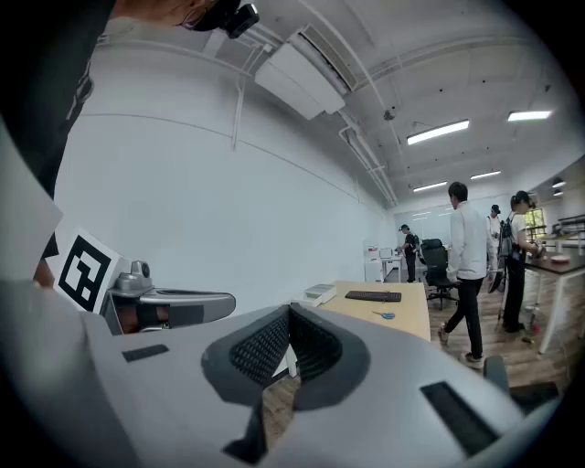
**Question:** Can you tell how much farther the camera is from pixel x=410, y=285 than from the scissors located at x=384, y=315? I need it in millimeters.
**Answer:** 371 mm.

**Question:** Can you tell how much farther the camera is from pixel x=393, y=224 than from pixel x=217, y=249? I need it in millimeters.
**Answer:** 3841 mm.

**Question:** Can you tell how much farther the camera is from pixel x=257, y=250 than from pixel x=187, y=236? I need it in millimeters.
**Answer:** 304 mm.

